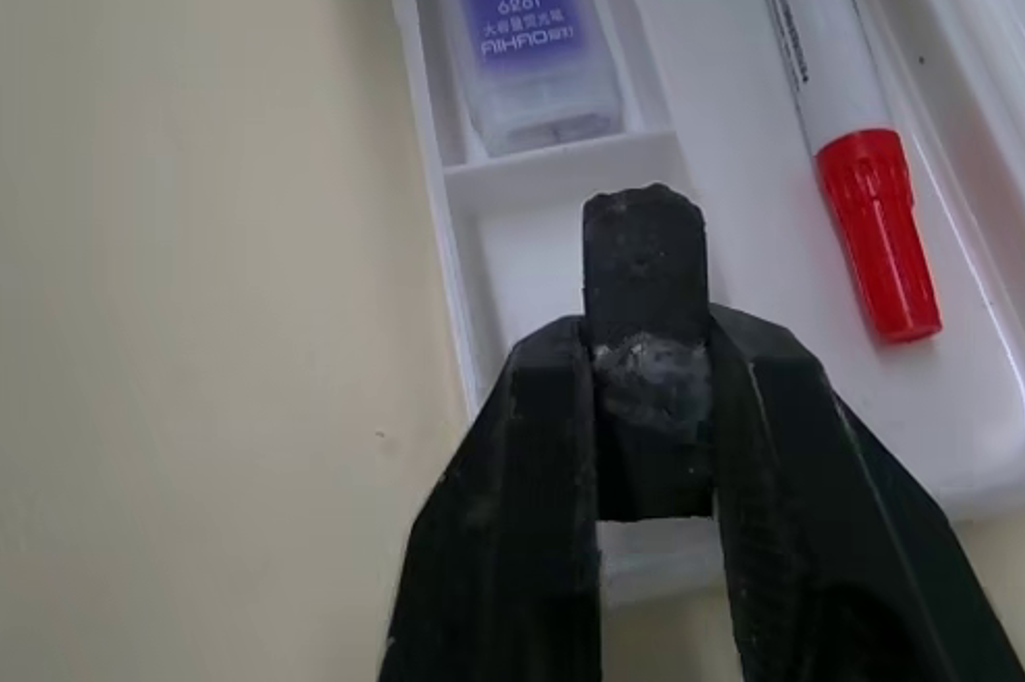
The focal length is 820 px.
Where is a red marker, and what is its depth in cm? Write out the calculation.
Position in the image: (814, 69)
Opposite edges: (785, 57), (864, 33)
Size in the image = sqrt((864 - 785)^2 + (57 - 33)^2) = 83 px
Physical size: about 1.4 cm
Depth = focal length * physical size / size in the image = 820 * 1.4 / 83 = 13.8 cm
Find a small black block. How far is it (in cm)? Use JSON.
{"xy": [642, 278], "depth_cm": 9.3}
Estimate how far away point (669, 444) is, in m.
0.085
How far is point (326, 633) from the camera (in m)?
0.118
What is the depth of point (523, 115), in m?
0.138
